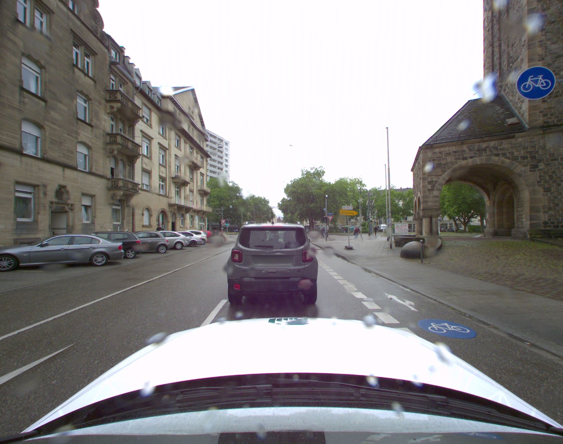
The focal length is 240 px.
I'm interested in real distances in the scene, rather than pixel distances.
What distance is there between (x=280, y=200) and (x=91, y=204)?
60.6 m

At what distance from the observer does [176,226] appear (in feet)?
109

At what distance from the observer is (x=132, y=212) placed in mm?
23221

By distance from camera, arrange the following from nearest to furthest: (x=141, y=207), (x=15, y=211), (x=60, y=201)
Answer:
(x=15, y=211) → (x=60, y=201) → (x=141, y=207)

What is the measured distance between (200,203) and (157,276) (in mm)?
37418

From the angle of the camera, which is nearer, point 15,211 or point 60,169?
point 15,211

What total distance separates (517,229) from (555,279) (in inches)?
461

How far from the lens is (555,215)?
525 inches

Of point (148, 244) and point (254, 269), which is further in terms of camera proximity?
point (148, 244)

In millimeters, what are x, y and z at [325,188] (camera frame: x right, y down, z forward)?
(12572, -9609, 69620)

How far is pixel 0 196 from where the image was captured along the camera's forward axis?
41.0 feet

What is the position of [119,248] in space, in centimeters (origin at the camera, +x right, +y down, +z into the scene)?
(-765, 126, 1152)

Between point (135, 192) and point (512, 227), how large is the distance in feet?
100

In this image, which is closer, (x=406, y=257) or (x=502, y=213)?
(x=406, y=257)

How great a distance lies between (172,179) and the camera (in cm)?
3183

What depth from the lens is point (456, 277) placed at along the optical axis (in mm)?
6980

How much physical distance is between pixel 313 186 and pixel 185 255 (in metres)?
64.1

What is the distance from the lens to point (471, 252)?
36.0ft

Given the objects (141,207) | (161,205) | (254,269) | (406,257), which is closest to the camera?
(254,269)

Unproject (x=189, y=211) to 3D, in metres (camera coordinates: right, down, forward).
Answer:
(-13.68, -1.55, 36.09)

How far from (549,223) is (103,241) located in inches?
920

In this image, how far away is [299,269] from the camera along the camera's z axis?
4419mm

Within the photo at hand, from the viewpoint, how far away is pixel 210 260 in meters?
12.5
